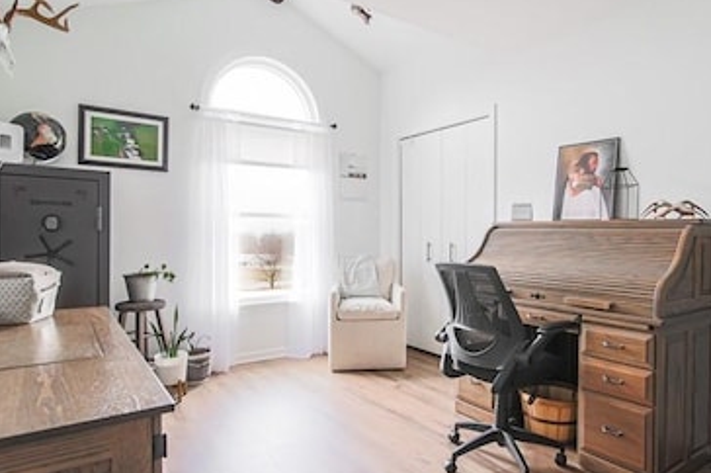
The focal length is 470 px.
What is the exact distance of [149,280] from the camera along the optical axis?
11.8 feet

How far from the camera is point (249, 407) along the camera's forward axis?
10.6 feet

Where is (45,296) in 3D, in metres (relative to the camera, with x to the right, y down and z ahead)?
(-1.34, 0.26, 2.17)

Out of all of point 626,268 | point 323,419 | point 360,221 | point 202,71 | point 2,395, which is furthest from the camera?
point 360,221

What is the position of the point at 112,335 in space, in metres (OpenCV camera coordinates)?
(-0.89, 0.37, 1.82)

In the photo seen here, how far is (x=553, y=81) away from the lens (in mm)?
3272

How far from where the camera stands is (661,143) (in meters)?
2.62

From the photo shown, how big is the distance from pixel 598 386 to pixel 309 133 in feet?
11.1

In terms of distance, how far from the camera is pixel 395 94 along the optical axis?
4.89m

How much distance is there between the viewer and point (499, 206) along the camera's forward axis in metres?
3.69

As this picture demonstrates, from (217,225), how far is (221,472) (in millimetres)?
2246

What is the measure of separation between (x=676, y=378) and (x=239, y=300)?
342 cm

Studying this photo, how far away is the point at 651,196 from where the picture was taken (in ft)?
8.71

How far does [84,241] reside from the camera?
3.13 m

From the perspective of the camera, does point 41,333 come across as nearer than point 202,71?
Yes

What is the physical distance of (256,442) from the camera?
268cm

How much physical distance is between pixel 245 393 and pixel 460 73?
3.18m

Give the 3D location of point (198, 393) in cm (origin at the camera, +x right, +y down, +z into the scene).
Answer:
(-115, 118, 358)

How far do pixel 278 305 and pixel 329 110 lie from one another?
2.00m

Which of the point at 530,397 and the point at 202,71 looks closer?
the point at 530,397

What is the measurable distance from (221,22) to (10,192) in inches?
89.9

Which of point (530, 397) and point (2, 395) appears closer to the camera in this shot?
point (2, 395)

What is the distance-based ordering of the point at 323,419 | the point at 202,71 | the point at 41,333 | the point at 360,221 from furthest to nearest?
the point at 360,221 → the point at 202,71 → the point at 323,419 → the point at 41,333
